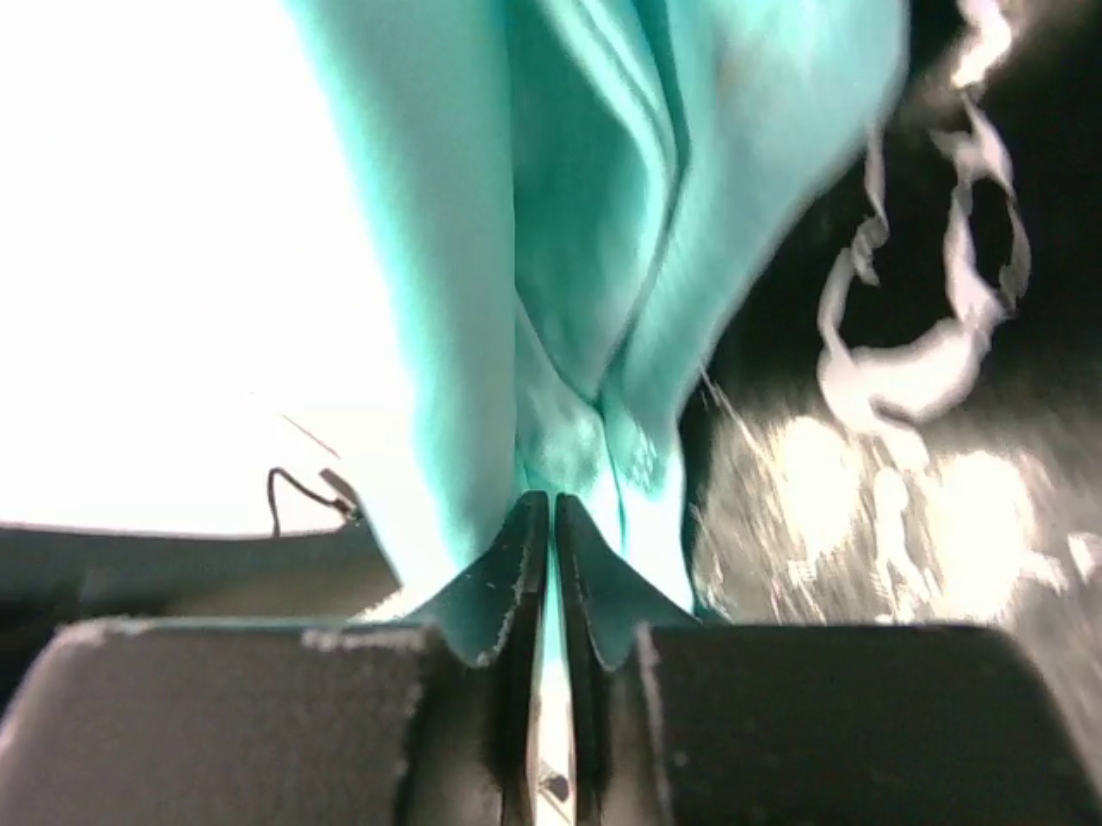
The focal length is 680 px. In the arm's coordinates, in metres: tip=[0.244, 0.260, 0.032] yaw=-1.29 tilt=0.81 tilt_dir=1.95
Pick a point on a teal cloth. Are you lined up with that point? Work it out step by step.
Teal cloth: pixel (569, 179)
Going straight down, the gripper lands at: (593, 470)
Error right in the image: about -0.014 m
Error up in the image: about 0.067 m
Image right, in the arm's axes = (cos(yaw), sin(yaw)) = (cos(-1.29), sin(-1.29)) = (0.277, -0.961)
Image up, in the arm's axes = (-sin(yaw), cos(yaw)) = (0.961, 0.277)
Move = error right * image right + error up * image up = -0.014 * (0.277, -0.961) + 0.067 * (0.961, 0.277) = (0.061, 0.032) m
Target = tip + move = (0.244, 0.260) + (0.061, 0.032) = (0.305, 0.292) m
Length of the move = sqrt(0.061^2 + 0.032^2) = 0.069 m
Lined up (within 0.02 m)? 0.069 >= 0.02, so no
